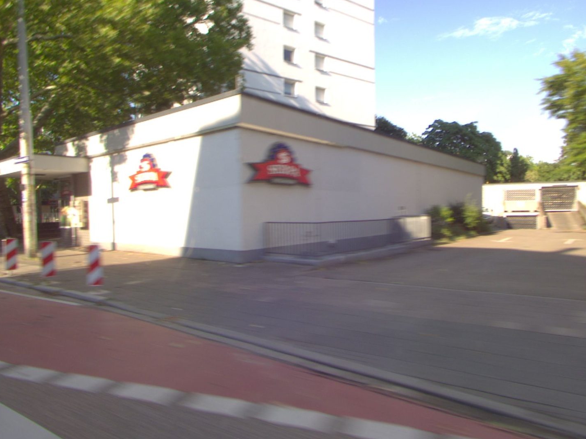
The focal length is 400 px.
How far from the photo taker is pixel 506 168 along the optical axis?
62.0 m

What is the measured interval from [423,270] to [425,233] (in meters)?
7.34

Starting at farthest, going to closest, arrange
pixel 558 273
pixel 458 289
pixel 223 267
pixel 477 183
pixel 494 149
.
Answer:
pixel 494 149 > pixel 477 183 > pixel 223 267 > pixel 558 273 > pixel 458 289

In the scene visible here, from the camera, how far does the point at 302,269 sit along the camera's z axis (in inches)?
385

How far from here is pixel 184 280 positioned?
897 cm

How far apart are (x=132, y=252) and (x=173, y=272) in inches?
197

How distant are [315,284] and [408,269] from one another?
2.96m

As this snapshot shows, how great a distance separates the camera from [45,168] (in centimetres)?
1585

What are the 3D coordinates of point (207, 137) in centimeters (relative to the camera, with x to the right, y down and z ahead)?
(-244, -226, 1184)

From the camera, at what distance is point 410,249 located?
15210 mm

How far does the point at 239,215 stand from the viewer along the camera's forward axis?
11.0m

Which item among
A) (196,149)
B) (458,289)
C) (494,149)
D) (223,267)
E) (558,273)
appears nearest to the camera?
(458,289)

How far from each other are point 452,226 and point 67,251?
59.2ft

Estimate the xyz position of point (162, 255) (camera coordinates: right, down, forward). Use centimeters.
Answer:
(-414, 111, 1331)

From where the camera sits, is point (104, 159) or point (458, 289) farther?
point (104, 159)

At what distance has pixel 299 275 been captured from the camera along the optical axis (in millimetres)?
9235

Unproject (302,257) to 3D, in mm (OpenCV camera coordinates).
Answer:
(336, 1165, 12801)

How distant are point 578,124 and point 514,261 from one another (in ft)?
54.9

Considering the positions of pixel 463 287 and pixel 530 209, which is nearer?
pixel 463 287

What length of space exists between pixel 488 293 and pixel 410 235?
890 cm

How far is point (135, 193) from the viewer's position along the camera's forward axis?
14.6 meters

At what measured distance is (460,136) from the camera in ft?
214

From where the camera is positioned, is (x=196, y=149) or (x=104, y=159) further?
(x=104, y=159)
